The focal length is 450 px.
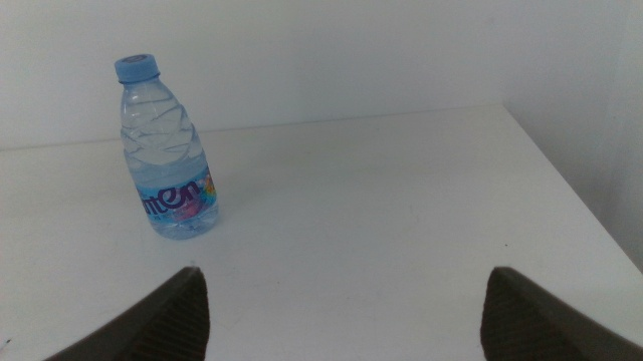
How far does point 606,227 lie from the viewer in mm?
665

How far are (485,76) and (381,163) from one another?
0.693 ft

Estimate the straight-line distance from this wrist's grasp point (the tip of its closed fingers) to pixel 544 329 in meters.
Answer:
0.048

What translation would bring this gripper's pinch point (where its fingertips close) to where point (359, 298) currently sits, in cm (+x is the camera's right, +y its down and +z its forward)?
(2.5, 5.4, 21.8)

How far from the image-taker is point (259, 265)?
38.2 centimetres

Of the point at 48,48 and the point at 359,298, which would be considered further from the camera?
the point at 48,48

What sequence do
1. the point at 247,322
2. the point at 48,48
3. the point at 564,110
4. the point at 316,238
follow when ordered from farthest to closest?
the point at 564,110 → the point at 48,48 → the point at 316,238 → the point at 247,322

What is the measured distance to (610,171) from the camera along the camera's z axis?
0.641 m

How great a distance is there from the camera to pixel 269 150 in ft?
1.883

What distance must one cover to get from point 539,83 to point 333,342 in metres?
0.481

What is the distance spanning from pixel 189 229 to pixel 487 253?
260mm

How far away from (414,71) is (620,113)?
0.911 ft

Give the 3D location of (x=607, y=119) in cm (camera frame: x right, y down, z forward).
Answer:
(40.3, -8.7, 62.9)

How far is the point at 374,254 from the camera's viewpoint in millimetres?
378

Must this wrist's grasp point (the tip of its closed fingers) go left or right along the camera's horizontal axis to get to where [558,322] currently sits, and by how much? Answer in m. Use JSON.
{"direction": "right", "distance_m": 0.039}

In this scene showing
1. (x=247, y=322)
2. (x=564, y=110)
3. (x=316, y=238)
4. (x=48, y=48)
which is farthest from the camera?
(x=564, y=110)

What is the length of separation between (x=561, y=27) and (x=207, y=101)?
465 millimetres

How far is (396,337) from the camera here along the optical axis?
30.1cm

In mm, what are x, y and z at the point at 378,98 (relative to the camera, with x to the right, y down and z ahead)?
(86, -115, 619)

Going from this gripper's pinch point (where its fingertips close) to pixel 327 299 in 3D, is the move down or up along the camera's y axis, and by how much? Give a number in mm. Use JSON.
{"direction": "down", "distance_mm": 55}

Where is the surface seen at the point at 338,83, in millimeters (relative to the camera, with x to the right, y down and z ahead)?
(31, -133, 608)

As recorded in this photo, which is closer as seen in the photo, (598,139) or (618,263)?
(618,263)

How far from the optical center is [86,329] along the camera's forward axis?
33.8 cm

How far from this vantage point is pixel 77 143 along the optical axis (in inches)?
25.98

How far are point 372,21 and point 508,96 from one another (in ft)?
0.705

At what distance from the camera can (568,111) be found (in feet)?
2.059
